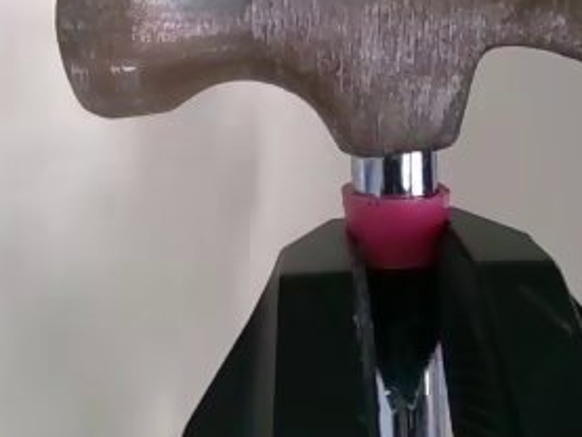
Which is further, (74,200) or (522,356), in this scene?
(74,200)

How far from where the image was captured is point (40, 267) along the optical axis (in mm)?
151

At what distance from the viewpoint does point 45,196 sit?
0.150 m

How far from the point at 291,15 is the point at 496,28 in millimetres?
22

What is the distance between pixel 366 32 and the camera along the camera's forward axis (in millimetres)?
86

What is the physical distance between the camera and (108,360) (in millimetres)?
152

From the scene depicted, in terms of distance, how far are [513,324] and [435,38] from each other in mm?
31

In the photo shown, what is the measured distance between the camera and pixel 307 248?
0.289ft

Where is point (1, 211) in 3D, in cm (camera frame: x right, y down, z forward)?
(-5.2, -0.1, 15.1)

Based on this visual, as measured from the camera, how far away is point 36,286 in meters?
0.151

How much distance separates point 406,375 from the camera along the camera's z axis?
93mm

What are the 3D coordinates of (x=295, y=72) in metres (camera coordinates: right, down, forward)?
(0.001, -0.016, 0.088)

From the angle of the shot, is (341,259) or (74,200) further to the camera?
(74,200)

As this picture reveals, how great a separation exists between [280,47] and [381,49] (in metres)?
0.011

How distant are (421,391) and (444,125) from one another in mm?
30

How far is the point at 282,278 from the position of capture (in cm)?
8.1

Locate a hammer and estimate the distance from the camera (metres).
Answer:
(372, 55), 0.086 metres
